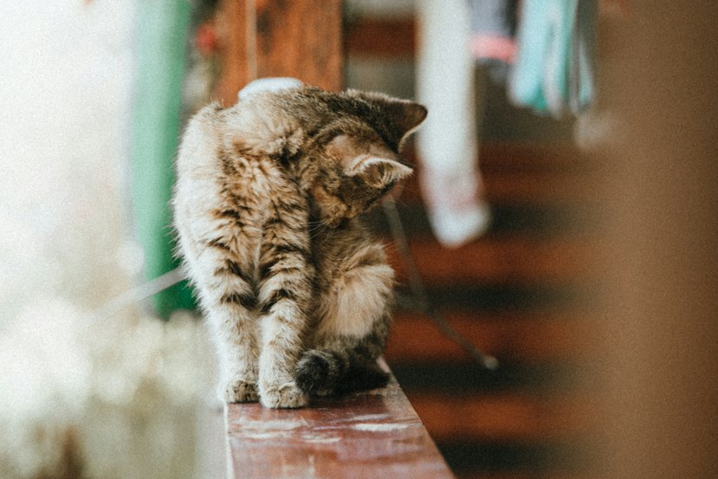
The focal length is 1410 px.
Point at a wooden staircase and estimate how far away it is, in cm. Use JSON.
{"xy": [522, 328], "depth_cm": 291.0}
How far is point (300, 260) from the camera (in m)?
1.01
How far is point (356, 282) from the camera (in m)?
1.03
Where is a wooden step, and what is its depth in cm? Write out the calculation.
Location: (507, 260)
Edges: (392, 262), (608, 260)
Apparent size = √((608 − 392)² + (262 − 260)²) = 216 px
Actual size ≈ 44.5 cm
Distance from the camera = focal length × actual size / apparent size = 1410 × 44.5 / 216 = 290.5 cm
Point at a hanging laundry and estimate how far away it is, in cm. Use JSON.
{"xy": [439, 14], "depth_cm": 200.7}
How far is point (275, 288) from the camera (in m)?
1.00
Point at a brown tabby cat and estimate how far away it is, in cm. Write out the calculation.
Location: (291, 236)
Edges: (286, 405), (299, 86)
Apparent size = √((299 − 286)² + (405 − 86)²) = 319 px
Actual size ≈ 22.9 cm
Distance from the camera = focal length × actual size / apparent size = 1410 × 22.9 / 319 = 101.2 cm
